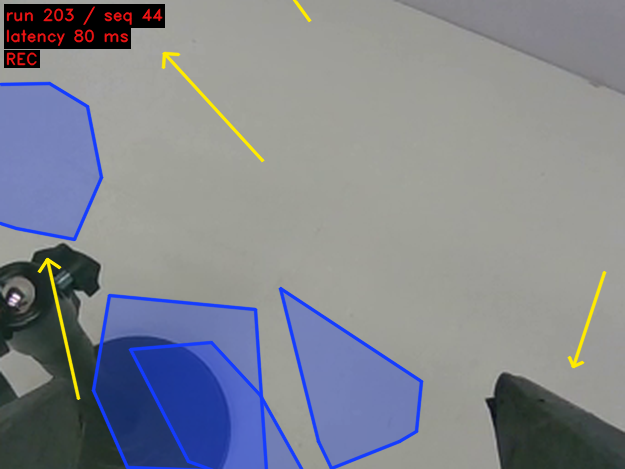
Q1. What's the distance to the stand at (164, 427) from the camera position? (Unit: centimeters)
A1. ~38.3 centimeters

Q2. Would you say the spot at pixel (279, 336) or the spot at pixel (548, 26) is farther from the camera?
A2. the spot at pixel (548, 26)

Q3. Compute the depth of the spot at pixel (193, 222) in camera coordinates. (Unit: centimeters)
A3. ~47.2 centimeters

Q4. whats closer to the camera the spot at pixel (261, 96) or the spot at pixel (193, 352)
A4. the spot at pixel (193, 352)

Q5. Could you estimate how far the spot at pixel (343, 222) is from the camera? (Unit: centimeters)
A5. ~47.2 centimeters

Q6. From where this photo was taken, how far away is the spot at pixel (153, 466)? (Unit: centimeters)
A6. ~37.2 centimeters

